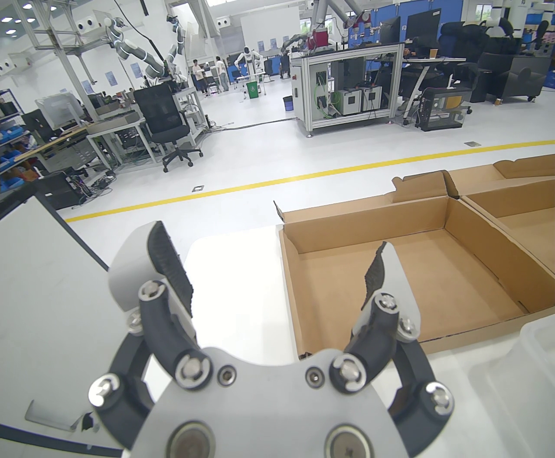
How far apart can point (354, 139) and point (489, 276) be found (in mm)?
2670

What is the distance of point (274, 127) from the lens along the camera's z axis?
3.447 m

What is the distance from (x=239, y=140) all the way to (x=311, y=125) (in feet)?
3.771

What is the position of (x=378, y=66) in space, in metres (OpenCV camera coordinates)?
(1.770, -2.711, 3.222)

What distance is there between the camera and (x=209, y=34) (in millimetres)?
4866

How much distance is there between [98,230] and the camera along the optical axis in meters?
2.029

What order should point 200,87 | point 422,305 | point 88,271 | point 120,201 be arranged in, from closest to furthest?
point 422,305
point 88,271
point 120,201
point 200,87

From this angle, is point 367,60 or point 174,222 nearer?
point 174,222

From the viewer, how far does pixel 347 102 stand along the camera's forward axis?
266.8 centimetres

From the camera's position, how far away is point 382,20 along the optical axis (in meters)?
2.728

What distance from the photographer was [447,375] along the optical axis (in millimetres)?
221

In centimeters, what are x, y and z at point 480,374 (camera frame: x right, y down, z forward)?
(24.2, 16.4, 21.3)

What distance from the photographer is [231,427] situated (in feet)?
0.151

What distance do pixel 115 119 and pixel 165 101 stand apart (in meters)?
0.918

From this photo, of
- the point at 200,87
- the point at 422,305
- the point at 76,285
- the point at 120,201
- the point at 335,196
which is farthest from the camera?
the point at 200,87

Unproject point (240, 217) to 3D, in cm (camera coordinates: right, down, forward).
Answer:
(-25.2, -12.8, 176.8)

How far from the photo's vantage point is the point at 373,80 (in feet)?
9.953

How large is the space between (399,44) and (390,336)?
3499 millimetres

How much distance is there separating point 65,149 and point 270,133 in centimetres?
301.0

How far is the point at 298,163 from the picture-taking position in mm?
2325

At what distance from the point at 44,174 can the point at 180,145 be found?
1831 mm

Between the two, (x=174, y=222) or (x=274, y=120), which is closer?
(x=174, y=222)

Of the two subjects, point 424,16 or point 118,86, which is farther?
point 118,86
